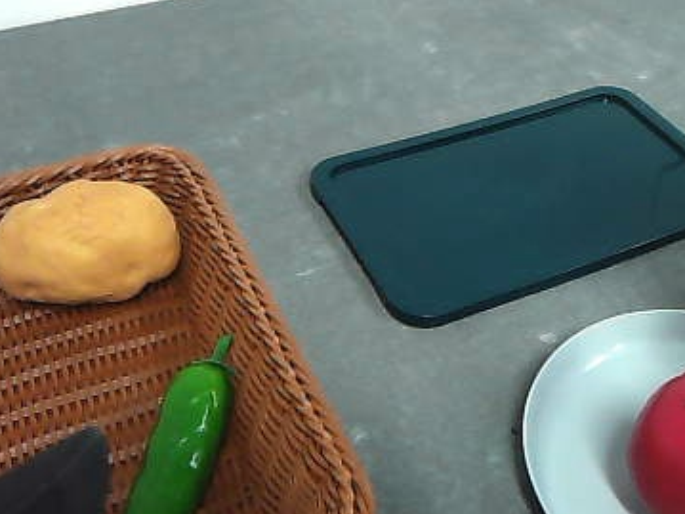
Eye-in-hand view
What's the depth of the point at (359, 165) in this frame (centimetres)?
59.8 centimetres
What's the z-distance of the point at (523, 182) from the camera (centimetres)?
58.3 centimetres
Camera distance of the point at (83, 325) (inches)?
19.2 inches
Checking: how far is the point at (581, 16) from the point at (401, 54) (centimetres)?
17.8 centimetres
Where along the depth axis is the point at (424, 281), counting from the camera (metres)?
0.515 metres
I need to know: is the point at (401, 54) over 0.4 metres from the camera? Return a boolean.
true
